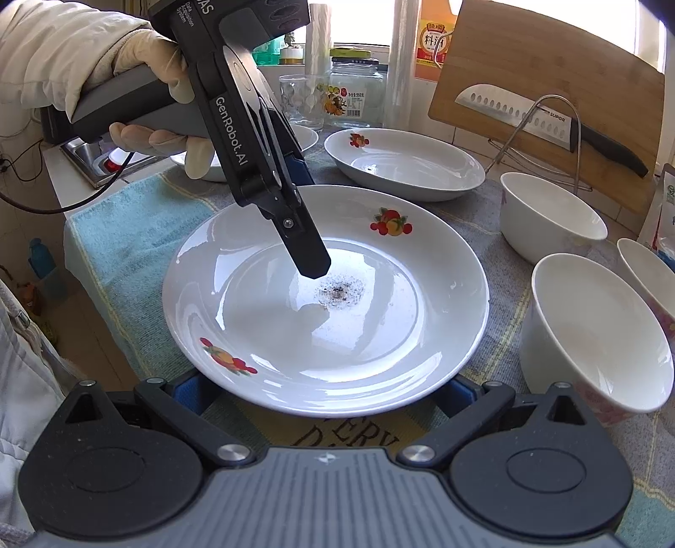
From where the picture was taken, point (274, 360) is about 14.4 centimeters away.
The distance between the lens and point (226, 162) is 12.3 centimeters.
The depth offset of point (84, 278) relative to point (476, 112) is -13.1 centimeters.
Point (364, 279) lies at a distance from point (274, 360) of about 7.5 centimeters.
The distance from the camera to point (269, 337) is 15.4 centimeters.
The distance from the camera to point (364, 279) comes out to 18.7 centimeters.
